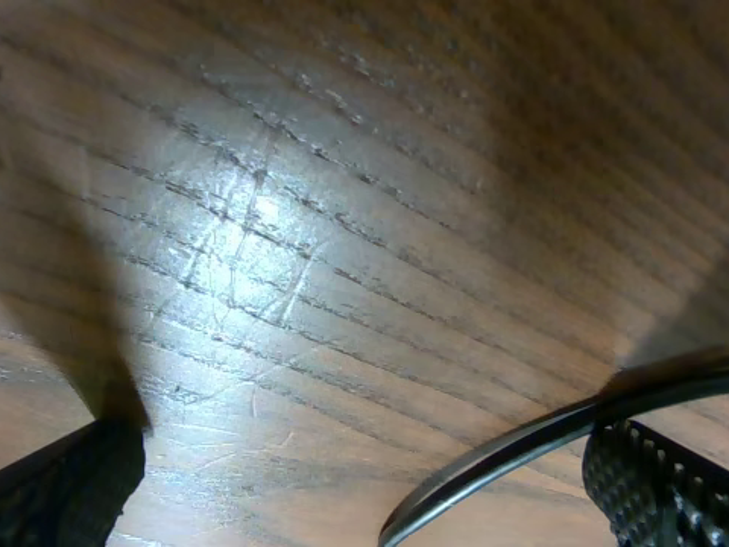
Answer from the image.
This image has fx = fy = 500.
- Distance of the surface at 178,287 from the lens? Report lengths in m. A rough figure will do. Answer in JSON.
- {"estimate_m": 0.07}
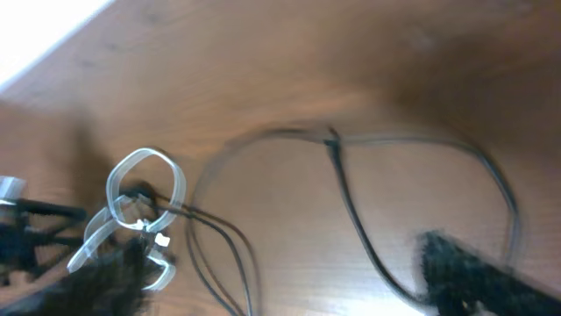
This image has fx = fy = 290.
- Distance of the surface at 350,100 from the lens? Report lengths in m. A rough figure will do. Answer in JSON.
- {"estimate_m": 0.26}
